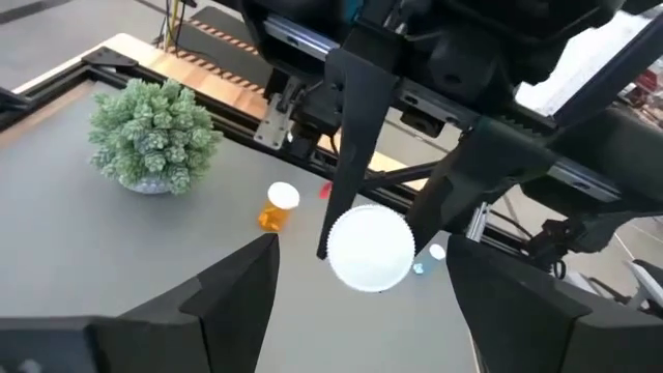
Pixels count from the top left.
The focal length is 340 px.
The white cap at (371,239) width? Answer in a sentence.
Side to side, the width of the white cap at (371,239) is about 0.026 metres.

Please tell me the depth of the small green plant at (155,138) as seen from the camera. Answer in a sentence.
The depth of the small green plant at (155,138) is 0.362 metres.

